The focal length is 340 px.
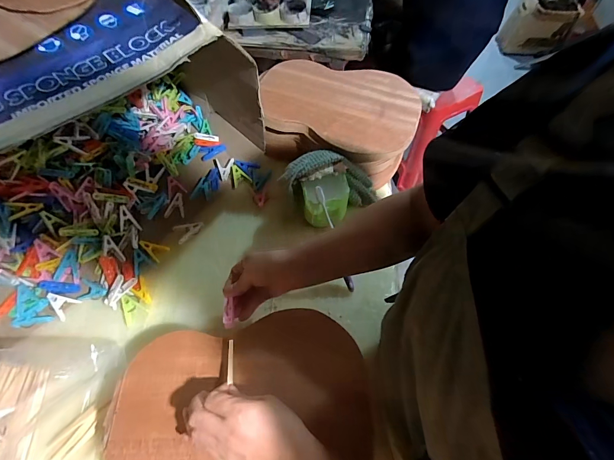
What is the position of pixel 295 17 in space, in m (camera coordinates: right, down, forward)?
(-0.035, -0.661, 1.041)

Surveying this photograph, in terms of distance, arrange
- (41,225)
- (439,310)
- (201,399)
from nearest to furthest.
(439,310) < (201,399) < (41,225)

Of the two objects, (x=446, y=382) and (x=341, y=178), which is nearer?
(x=446, y=382)

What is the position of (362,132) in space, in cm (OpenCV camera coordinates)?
(10.2, -18.2, 62.1)

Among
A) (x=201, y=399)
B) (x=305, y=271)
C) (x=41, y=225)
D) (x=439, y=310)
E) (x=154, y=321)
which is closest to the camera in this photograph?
(x=439, y=310)

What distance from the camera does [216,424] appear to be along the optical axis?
365mm

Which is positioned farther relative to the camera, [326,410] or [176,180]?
[176,180]

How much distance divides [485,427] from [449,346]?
5.2 centimetres

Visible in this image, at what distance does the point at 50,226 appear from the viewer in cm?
60.2

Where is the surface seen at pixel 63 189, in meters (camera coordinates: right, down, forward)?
(-0.429, -0.071, 0.590)

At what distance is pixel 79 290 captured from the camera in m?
0.571

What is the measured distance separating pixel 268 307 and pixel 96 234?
33.5cm

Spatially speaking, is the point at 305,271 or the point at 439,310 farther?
the point at 305,271

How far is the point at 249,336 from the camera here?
0.467 m

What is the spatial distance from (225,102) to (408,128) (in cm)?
36.5

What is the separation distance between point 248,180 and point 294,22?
26.52 inches

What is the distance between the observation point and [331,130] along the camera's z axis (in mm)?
623

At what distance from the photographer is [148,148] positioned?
706 millimetres

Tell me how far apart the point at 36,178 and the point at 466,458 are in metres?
0.715

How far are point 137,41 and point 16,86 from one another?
15.0 centimetres

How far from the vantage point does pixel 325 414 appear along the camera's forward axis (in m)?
0.424

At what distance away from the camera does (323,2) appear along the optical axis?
3.717 ft

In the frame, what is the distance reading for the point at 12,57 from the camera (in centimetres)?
40.5
